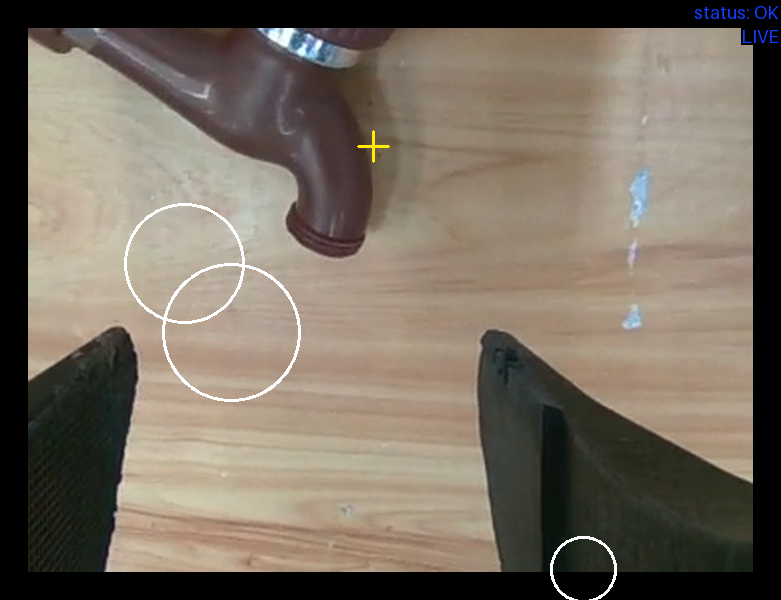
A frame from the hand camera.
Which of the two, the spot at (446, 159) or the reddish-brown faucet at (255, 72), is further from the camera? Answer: the spot at (446, 159)
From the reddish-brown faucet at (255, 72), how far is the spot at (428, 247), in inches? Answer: 2.6 inches
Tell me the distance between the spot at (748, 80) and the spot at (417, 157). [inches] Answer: 3.1 inches
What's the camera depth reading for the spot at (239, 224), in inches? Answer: 8.9 inches
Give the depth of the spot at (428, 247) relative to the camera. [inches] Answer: 8.7 inches
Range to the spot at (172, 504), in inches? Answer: 10.6 inches
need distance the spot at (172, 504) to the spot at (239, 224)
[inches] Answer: 3.9 inches
